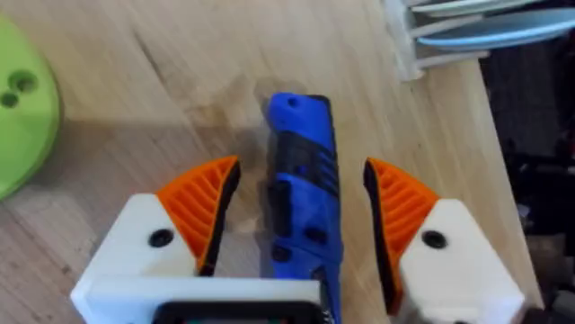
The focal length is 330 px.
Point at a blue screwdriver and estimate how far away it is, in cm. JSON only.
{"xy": [301, 181], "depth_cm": 20.2}
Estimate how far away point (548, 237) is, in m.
1.86
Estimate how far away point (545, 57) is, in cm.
270.1
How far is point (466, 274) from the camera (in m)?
0.11
